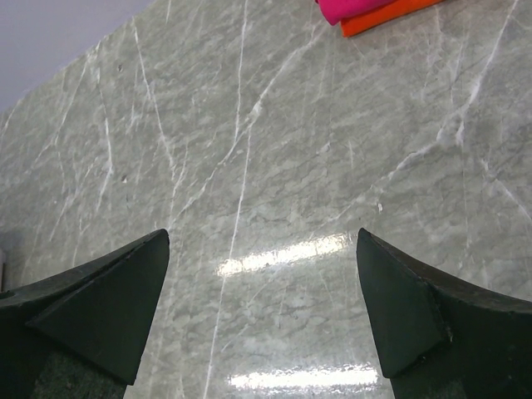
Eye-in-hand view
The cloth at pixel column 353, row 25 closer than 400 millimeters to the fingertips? Yes.
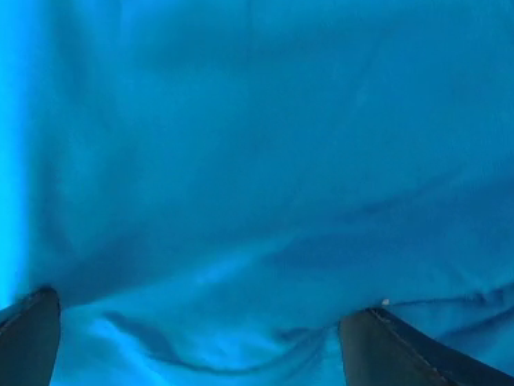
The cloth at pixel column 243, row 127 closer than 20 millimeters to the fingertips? No.
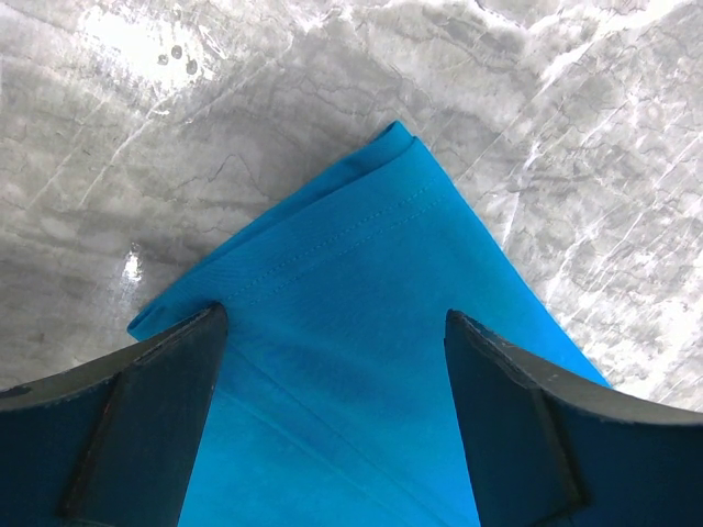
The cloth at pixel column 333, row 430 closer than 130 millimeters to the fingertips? Yes.
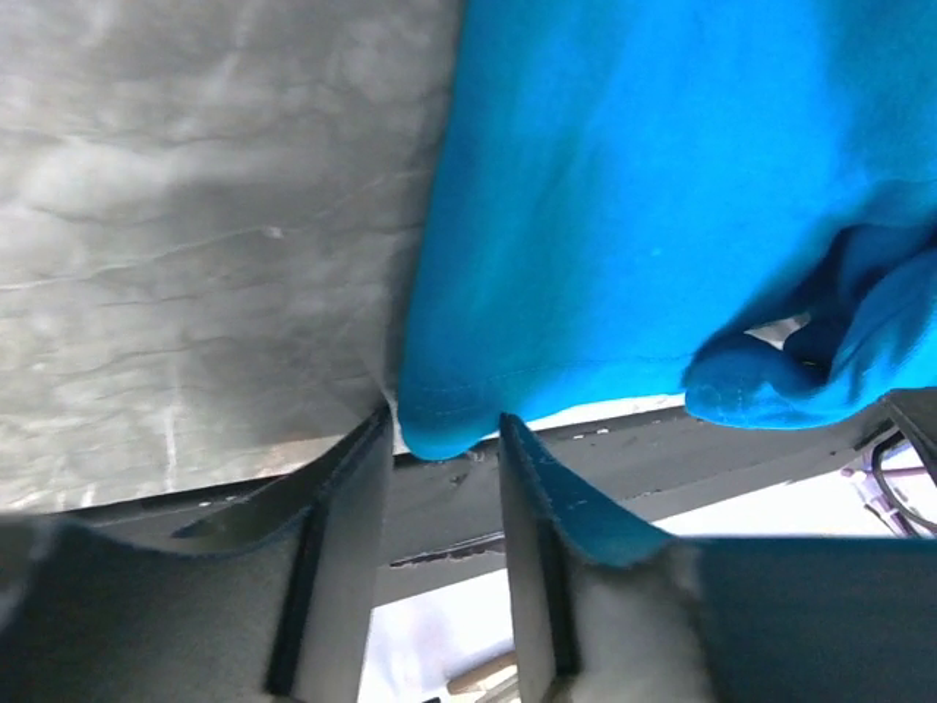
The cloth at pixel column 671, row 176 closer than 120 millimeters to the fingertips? Yes.
